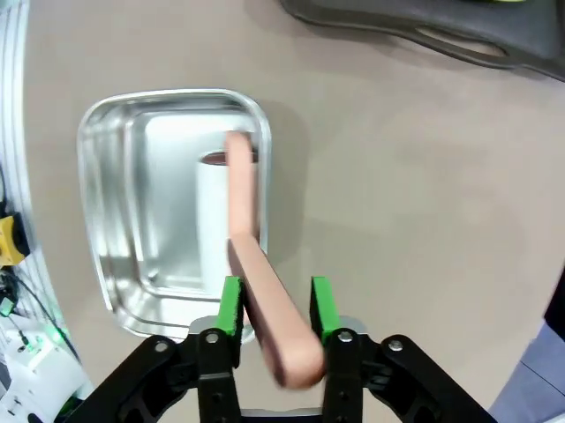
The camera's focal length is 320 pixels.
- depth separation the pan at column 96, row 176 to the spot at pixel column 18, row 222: 0.210m
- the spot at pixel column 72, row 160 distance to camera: 0.240m
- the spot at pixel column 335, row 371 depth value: 0.087m
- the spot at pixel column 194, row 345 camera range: 0.101m
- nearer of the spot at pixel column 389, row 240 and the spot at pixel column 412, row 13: the spot at pixel column 412, row 13
